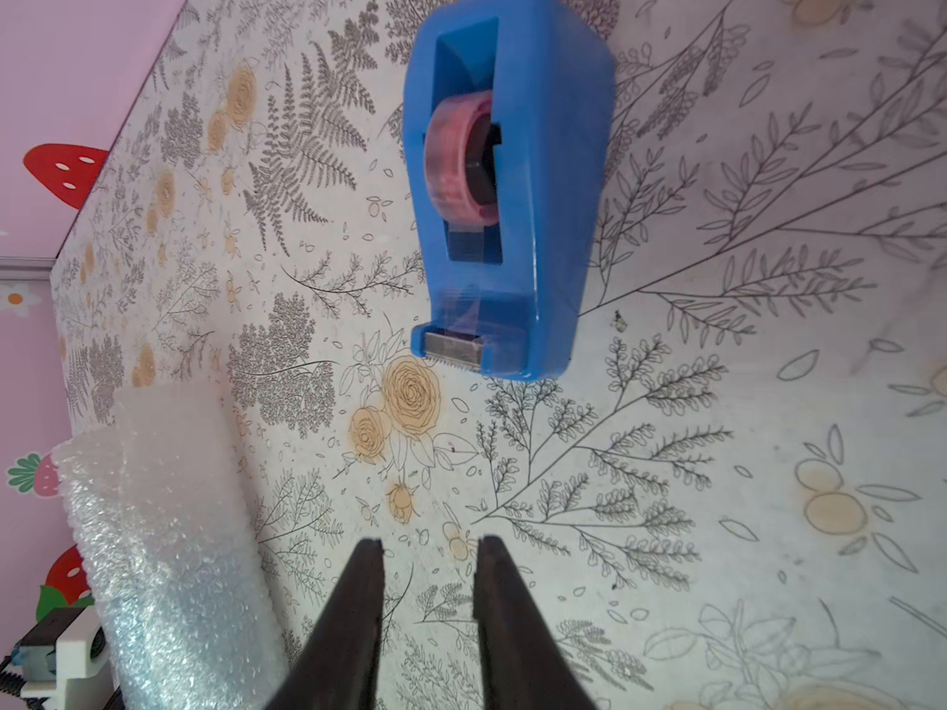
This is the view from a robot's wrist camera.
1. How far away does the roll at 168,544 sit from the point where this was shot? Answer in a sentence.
The roll at 168,544 has a depth from the camera of 281 mm.
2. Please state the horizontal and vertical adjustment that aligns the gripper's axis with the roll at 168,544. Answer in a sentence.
The in-plane displacement from the gripper axis to the roll at 168,544 amounts to 173 mm left and 159 mm down.
